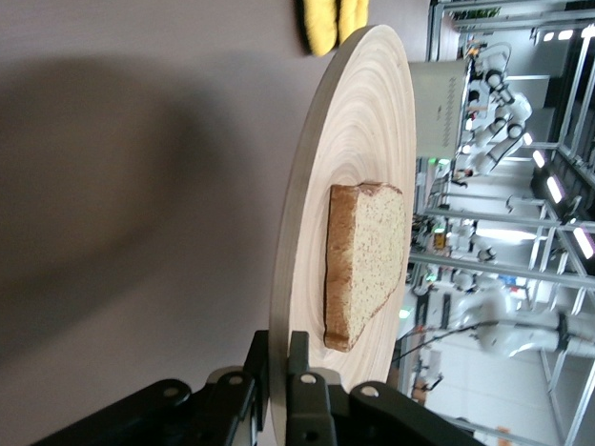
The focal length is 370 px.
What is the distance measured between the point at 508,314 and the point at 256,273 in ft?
3.40

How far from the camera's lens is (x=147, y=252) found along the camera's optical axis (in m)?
0.24

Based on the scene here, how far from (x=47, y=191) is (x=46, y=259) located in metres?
0.03

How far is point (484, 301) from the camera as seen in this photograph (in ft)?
3.74

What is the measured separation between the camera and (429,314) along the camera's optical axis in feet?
3.71

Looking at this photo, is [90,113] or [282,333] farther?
[90,113]

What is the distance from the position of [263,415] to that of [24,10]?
19.8cm

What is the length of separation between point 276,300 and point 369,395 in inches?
1.97

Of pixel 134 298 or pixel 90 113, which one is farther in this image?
pixel 134 298

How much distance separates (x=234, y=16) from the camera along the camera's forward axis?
302 mm

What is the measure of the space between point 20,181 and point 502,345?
4.342 feet

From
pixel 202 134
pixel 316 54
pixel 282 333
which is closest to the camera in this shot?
pixel 282 333

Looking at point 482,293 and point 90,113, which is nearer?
point 90,113

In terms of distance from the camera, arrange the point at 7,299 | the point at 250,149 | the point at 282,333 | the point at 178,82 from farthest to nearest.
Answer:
the point at 250,149 > the point at 178,82 > the point at 7,299 > the point at 282,333

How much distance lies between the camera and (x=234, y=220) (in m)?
0.34

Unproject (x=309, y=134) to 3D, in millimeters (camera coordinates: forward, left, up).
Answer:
(151, -5, 36)

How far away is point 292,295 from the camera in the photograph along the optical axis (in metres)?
0.14

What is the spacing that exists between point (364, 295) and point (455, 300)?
0.98 m

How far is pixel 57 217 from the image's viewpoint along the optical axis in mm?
187

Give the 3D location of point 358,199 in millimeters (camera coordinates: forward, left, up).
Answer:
(230, -38, 14)

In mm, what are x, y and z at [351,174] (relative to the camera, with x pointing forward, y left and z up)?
(252, -37, 33)

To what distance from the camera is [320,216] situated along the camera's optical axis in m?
0.22

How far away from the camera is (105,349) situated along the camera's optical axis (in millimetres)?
223
